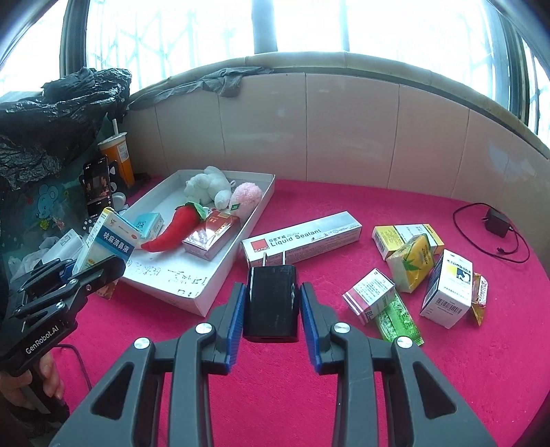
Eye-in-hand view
Pulled directly away from the camera, would the pink plush ball lead the way ahead of the black plug adapter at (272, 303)?
yes
Suppose a radar at the camera lens pinged once. Would the echo off the black plug adapter arrive before the echo off the pink plush ball?
yes
